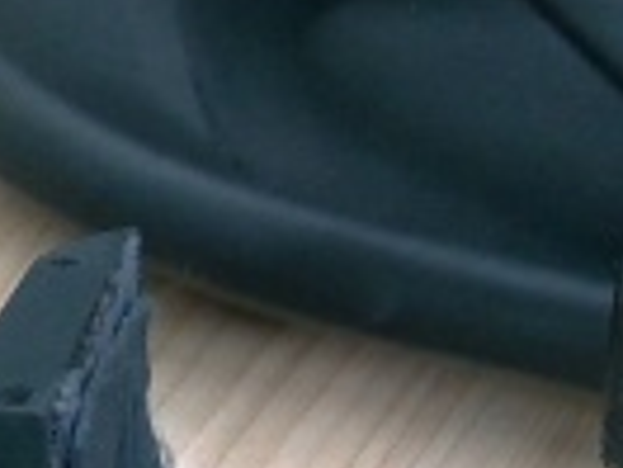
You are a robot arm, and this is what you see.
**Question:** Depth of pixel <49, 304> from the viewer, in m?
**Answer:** 0.086 m

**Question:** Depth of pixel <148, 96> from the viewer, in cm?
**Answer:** 16.4 cm

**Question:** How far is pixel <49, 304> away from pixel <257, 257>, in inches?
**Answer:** 2.6 in

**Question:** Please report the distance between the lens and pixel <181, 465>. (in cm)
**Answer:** 15.9 cm

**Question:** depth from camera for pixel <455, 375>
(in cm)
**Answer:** 18.5 cm

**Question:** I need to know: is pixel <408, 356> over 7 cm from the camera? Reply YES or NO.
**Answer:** YES

